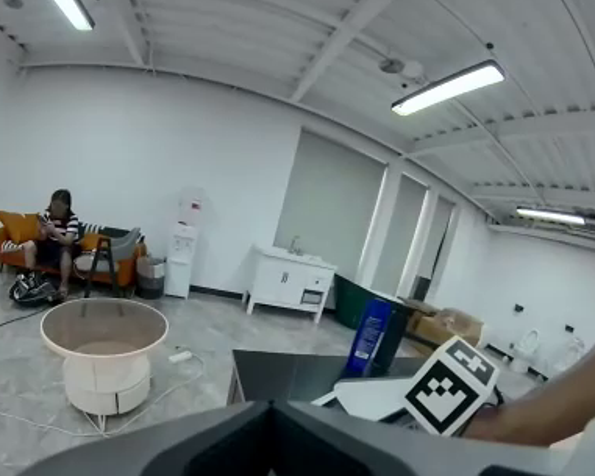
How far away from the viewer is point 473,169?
134.99 inches

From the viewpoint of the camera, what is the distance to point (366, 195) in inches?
141.63

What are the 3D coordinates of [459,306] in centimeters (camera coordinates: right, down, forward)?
(357.5, 133.0, 454.7)

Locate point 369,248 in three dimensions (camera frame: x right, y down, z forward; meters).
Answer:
(1.111, 0.149, 3.640)

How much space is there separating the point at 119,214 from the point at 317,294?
8.578 ft

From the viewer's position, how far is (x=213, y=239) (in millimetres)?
2808

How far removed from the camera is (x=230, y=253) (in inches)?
113.96

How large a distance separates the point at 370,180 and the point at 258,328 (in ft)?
8.911

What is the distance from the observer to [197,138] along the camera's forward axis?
2.665 m

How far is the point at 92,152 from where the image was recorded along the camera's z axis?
7.221 feet

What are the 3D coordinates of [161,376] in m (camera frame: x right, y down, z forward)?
(-0.821, 0.821, 1.113)

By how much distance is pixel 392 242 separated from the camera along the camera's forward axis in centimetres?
387.2

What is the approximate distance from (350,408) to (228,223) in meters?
2.731

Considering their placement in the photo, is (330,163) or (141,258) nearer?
(141,258)

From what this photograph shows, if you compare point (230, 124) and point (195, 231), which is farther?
point (230, 124)

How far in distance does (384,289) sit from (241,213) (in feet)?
8.855

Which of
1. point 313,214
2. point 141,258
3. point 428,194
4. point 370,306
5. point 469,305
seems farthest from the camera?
point 469,305

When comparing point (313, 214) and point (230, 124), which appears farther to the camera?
point (313, 214)

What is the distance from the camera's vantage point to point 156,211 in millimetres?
2551

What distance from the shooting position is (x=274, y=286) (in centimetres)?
265.7

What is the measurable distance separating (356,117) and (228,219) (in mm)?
2152

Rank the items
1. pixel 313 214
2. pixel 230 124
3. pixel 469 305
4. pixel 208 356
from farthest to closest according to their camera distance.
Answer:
pixel 469 305, pixel 313 214, pixel 230 124, pixel 208 356

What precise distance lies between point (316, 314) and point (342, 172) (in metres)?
2.018
